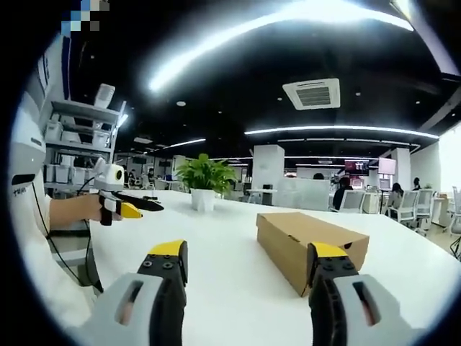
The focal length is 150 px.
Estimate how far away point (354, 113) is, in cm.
252.9
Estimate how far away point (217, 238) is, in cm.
46.0
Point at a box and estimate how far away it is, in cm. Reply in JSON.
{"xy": [285, 233], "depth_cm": 27.2}
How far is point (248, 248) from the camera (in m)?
0.40
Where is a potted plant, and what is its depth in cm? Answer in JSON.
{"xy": [207, 176], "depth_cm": 82.1}
